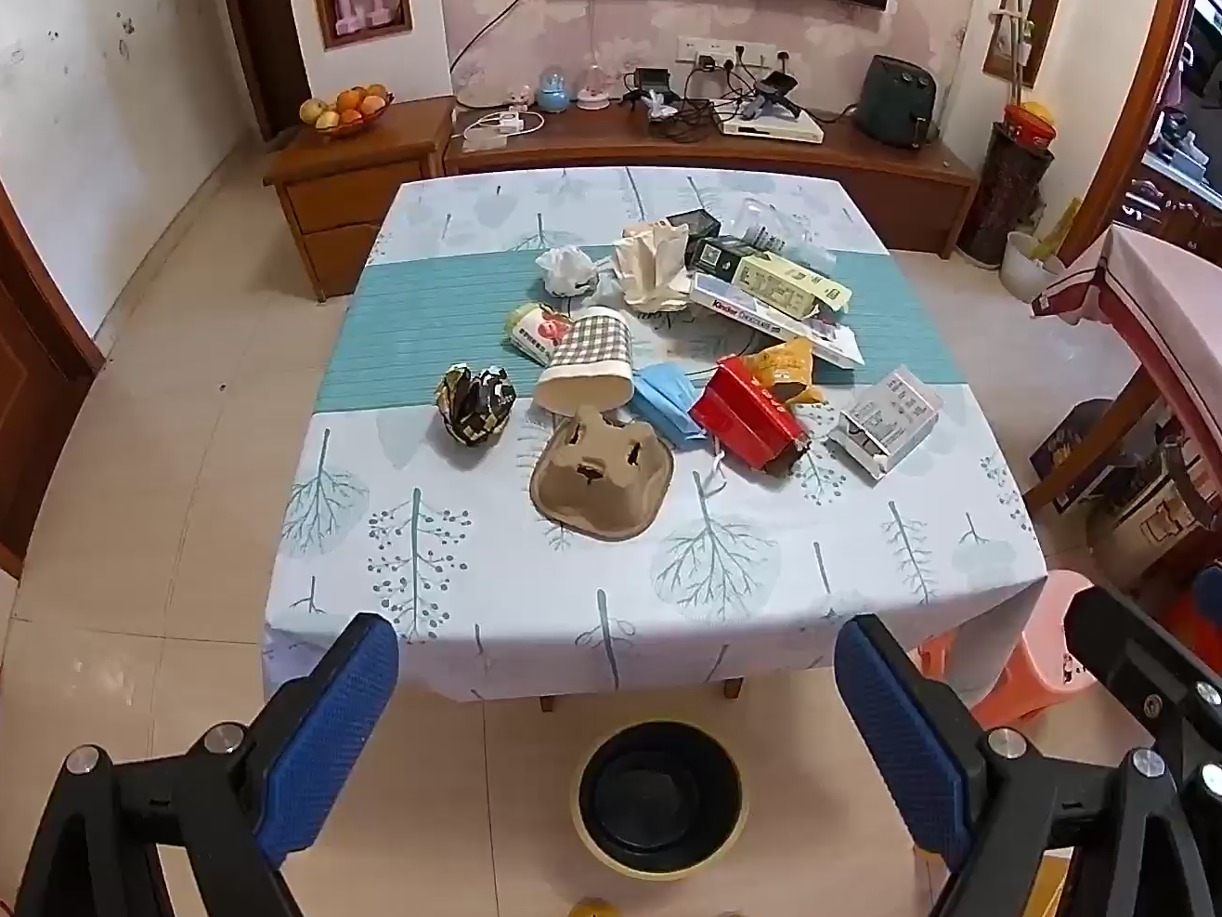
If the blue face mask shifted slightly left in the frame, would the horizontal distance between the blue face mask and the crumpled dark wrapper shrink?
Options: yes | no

yes

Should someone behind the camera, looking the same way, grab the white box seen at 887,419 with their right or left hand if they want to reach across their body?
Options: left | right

left

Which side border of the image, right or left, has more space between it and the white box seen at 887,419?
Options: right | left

left

